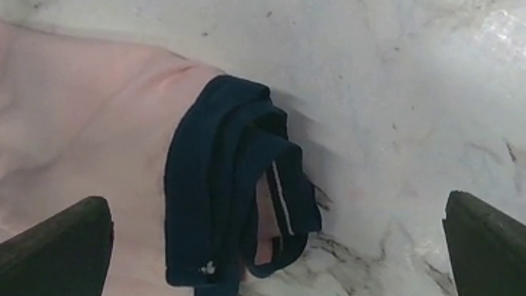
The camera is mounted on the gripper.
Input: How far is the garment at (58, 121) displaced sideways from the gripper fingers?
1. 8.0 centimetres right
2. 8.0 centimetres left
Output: 2.
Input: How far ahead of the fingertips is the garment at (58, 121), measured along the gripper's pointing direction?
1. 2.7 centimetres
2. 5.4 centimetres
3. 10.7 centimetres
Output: 2.
